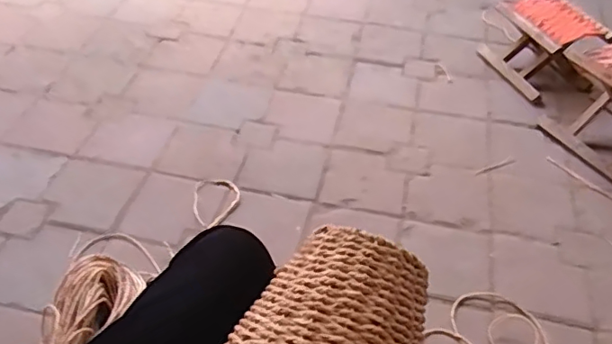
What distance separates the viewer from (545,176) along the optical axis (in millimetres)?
1341

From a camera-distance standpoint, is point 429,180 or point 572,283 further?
point 429,180

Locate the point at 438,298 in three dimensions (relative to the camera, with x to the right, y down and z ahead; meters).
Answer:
(0.271, 0.259, 1.055)

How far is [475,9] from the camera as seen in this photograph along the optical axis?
1933 millimetres

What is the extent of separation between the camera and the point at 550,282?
3.644ft

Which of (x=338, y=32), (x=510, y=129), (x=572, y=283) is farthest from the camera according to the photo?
(x=338, y=32)

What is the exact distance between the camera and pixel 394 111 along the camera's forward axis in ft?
4.95

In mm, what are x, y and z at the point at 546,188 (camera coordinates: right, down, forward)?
(604, 44, 1314)

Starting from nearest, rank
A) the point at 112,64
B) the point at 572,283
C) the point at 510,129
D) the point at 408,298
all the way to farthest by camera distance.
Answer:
the point at 408,298
the point at 572,283
the point at 510,129
the point at 112,64

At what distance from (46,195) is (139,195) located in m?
0.22

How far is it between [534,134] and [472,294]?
588mm

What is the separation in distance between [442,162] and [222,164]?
1.822ft

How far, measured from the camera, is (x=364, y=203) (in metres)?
1.25

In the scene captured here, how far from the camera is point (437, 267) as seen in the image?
1.09 meters

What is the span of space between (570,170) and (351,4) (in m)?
0.98

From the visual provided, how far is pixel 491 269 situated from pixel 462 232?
108 millimetres

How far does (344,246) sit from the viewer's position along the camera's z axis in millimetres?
463

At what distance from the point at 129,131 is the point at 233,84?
35.2 centimetres

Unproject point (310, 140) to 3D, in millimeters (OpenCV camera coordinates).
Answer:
(12, -82, 1419)

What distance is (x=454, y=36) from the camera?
5.915ft

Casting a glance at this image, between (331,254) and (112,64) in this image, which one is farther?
(112,64)

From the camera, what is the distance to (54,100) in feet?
4.95

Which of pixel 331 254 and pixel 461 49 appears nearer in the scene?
pixel 331 254
